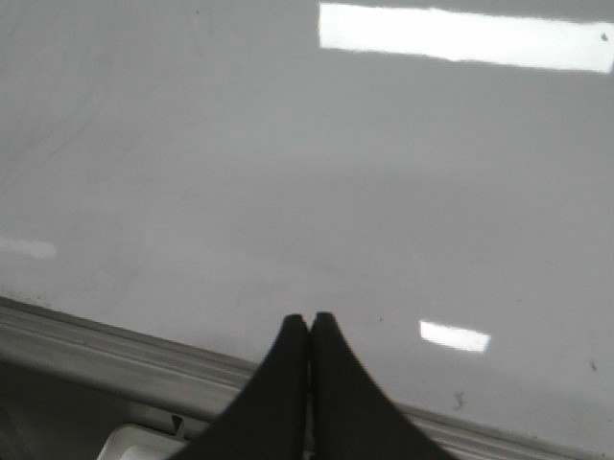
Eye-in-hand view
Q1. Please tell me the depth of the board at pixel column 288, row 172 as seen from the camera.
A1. 161 millimeters

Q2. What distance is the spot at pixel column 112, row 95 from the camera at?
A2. 172 millimeters

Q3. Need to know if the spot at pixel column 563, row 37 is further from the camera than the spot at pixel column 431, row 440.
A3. yes

